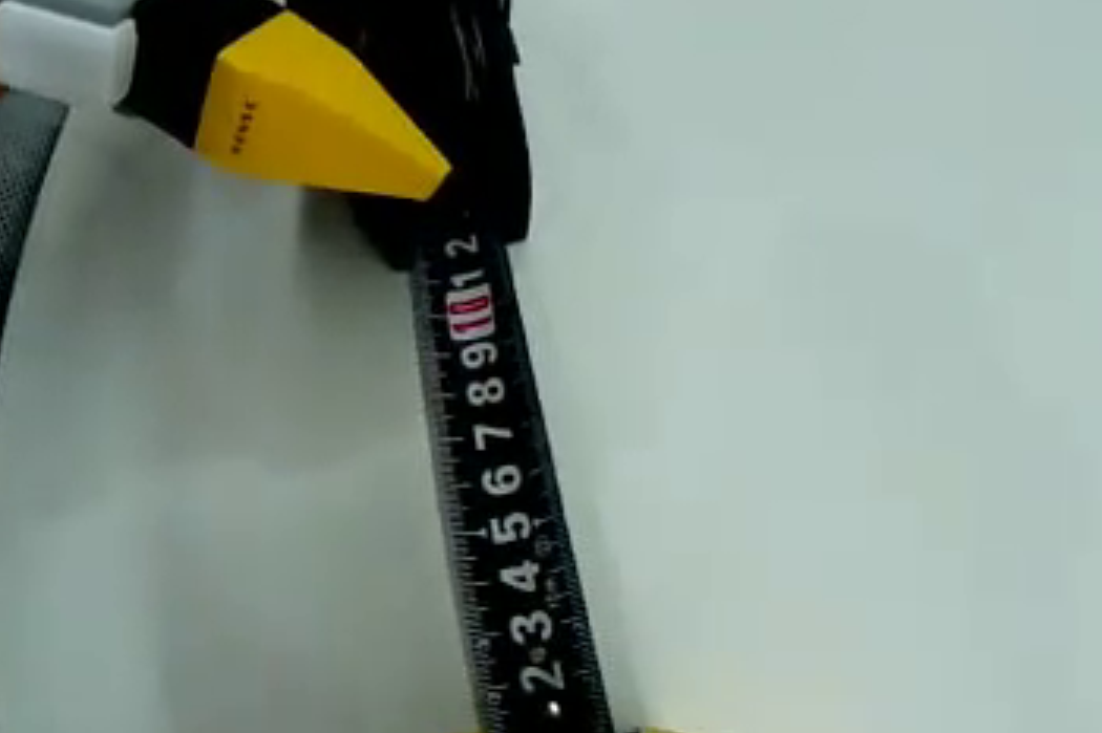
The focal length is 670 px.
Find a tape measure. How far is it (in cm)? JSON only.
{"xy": [533, 659], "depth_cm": 11.7}
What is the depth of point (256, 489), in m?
0.150
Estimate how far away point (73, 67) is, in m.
0.085
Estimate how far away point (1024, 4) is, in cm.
19.5
